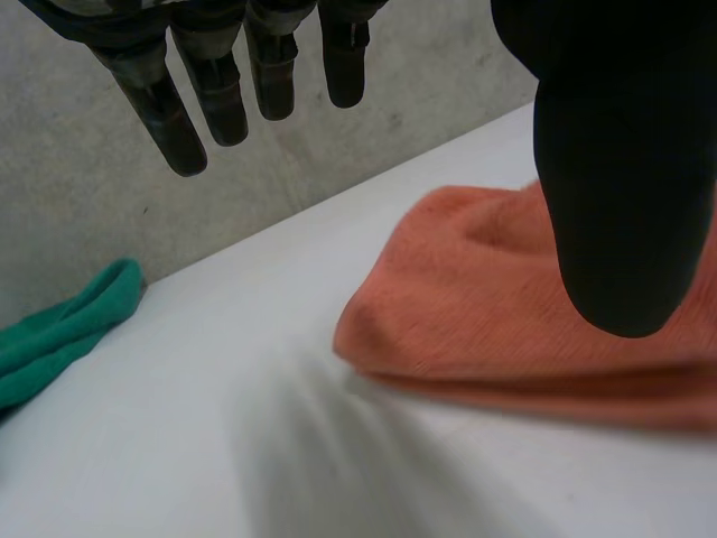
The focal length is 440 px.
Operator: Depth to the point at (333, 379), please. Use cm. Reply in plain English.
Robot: Maybe 29.1 cm.
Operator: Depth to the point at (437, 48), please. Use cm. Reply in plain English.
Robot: Maybe 74.5 cm.
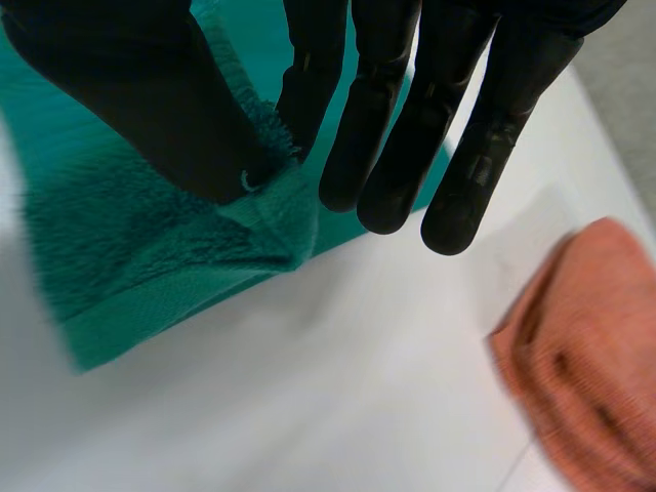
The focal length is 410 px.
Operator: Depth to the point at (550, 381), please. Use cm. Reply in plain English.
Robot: Maybe 24.8 cm.
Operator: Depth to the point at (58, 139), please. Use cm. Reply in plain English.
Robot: Maybe 16.4 cm.
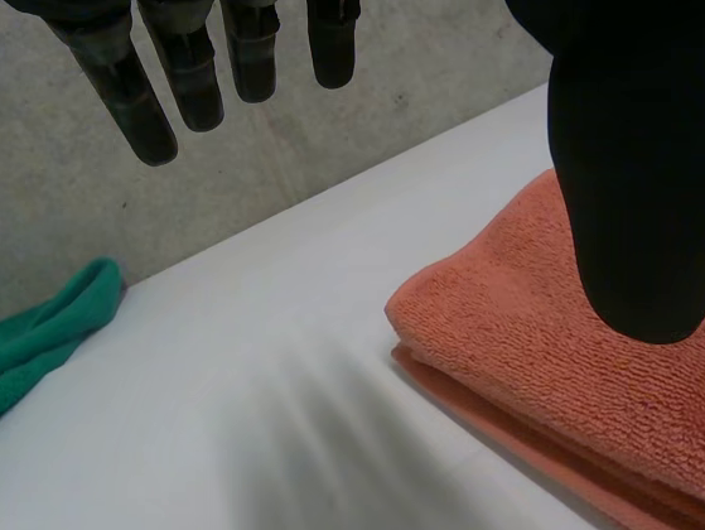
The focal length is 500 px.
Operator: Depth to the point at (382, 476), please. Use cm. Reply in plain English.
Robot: Maybe 23.0 cm.
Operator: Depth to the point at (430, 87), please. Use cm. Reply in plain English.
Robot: Maybe 76.6 cm.
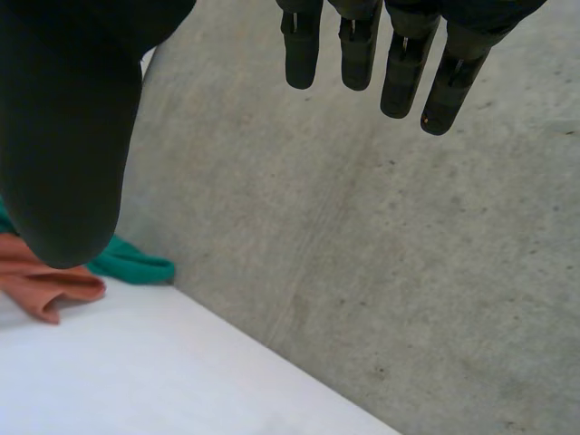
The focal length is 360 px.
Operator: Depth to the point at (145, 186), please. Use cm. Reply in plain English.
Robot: Maybe 86.8 cm.
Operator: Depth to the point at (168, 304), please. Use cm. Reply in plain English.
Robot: Maybe 70.8 cm.
